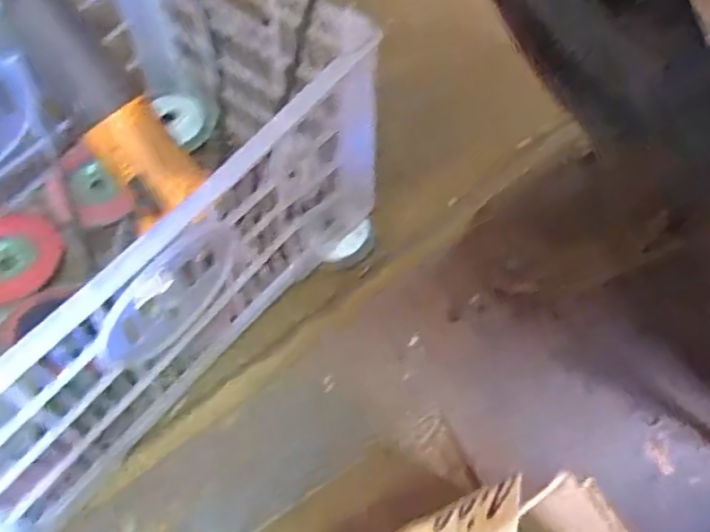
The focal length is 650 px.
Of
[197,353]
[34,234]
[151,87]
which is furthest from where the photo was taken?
[151,87]

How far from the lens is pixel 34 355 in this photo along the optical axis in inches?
12.94

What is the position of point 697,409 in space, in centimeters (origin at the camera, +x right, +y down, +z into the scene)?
(25.8, 10.9, 50.9)

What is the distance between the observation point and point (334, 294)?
0.560 meters

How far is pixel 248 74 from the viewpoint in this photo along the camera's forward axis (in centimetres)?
54.4

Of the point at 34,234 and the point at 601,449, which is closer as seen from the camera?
the point at 601,449

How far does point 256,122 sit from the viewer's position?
0.589 m

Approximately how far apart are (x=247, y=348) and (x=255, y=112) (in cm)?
21.2

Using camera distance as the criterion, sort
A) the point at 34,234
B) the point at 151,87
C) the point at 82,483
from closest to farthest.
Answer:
the point at 82,483 → the point at 34,234 → the point at 151,87

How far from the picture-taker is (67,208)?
568 mm

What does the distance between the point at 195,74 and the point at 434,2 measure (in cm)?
29.5

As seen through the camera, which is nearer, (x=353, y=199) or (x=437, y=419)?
(x=437, y=419)

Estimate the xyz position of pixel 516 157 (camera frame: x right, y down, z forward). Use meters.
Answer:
(0.148, -0.100, 0.619)

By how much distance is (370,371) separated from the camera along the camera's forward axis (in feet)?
1.685

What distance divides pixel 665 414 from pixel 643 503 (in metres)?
0.070

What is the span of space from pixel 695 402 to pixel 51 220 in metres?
0.555

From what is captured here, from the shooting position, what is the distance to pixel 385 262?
22.69 inches

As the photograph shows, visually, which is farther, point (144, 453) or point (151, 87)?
point (151, 87)

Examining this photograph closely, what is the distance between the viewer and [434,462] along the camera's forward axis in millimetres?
490

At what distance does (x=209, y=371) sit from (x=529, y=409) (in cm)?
25.2

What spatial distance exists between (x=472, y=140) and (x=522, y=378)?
0.786ft

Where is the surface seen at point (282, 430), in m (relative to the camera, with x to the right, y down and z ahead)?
(-0.055, 0.126, 0.490)

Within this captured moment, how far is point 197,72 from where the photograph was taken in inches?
23.64
